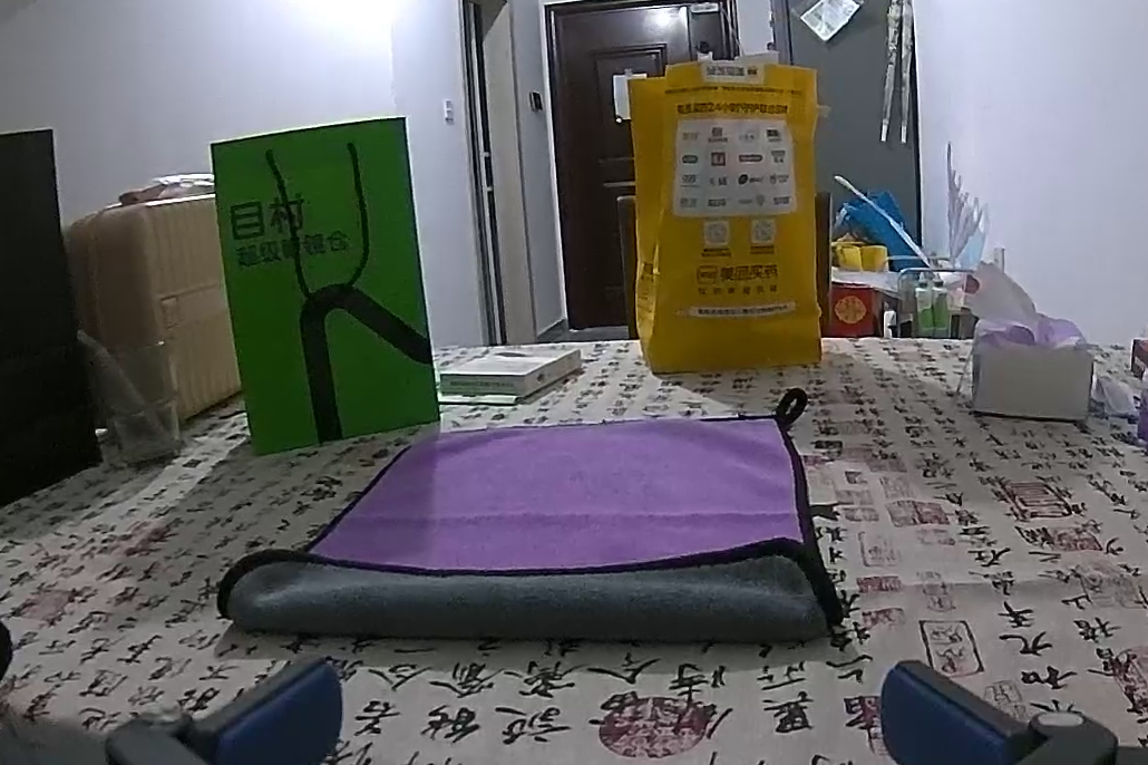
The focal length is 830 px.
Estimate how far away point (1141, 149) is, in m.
1.073
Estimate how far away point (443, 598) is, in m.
0.370
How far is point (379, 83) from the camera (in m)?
2.848
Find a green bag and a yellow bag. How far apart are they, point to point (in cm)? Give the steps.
Green bag: pixel (318, 207), depth ≈ 63.0 cm
Yellow bag: pixel (720, 137), depth ≈ 72.7 cm
Offset across the image ≈ 35.6 cm
Depth offset = 72.7 - 63.0 = 9.7 cm
Total distance = sqrt(offset across the image^2 + depth offset^2) = sqrt(35.6^2 + 9.7^2) = 36.9 cm
